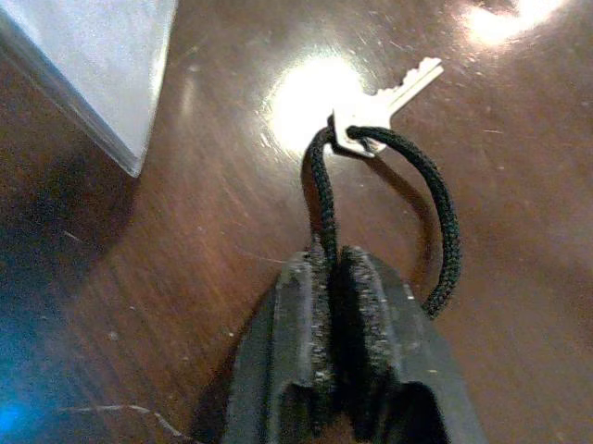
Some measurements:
Q1. I want to know how far point (478, 85) is from the camera. Give it in centimeters. Just the number.
A1. 14.6

Q2. how far away is point (583, 192) from point (435, 373)
Give it in centimeters. Just the number.
A2. 11.5

Q3. Please report the distance between the lens and point (154, 322). Give it in centimeters. Just the number.
A3. 9.5

Q4. Do you think point (325, 418) or point (545, 100) is closer to the camera?
A4. point (325, 418)

